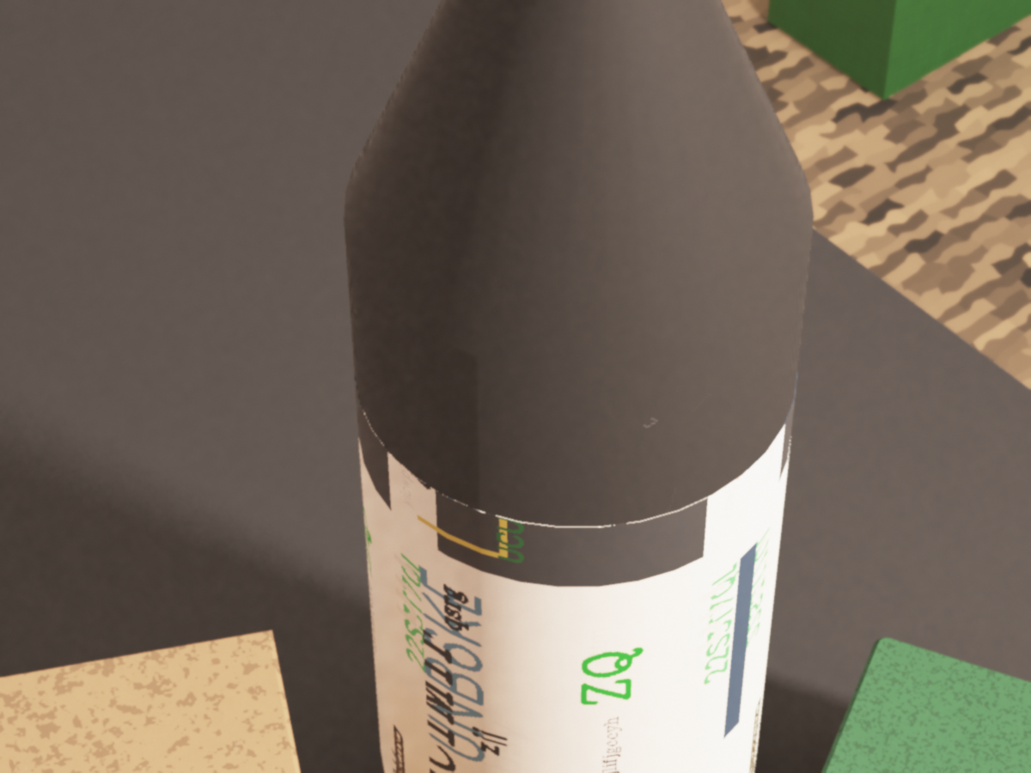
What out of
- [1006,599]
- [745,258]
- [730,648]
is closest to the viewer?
[745,258]

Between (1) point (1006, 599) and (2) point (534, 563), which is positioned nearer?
(2) point (534, 563)

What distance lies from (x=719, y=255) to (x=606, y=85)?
0.034m

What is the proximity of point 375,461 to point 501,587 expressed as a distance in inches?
1.19

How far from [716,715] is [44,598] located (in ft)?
0.644

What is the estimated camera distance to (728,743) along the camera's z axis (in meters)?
0.477

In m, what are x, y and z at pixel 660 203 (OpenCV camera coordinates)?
(0.021, -0.027, 0.378)

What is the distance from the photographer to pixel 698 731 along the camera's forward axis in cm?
46.4

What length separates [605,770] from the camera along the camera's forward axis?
46.1cm

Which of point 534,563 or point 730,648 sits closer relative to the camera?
point 534,563

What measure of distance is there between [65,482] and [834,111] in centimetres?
128.9

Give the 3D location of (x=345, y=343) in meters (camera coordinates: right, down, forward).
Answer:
(-0.044, -0.011, 0.653)

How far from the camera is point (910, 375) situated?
0.644m

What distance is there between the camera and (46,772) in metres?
0.440

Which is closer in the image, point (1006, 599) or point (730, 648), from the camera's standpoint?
point (730, 648)

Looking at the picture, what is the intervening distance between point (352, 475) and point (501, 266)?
246mm

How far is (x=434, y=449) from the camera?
1.346ft

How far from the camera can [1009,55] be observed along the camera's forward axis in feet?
6.191

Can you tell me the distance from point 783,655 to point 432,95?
0.778 ft

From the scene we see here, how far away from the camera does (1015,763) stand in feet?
1.705

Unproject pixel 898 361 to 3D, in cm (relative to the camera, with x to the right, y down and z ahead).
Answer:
(9.7, -0.6, 64.8)

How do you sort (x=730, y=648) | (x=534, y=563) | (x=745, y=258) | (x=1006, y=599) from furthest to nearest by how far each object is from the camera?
(x=1006, y=599), (x=730, y=648), (x=534, y=563), (x=745, y=258)

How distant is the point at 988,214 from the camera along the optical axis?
5.793ft
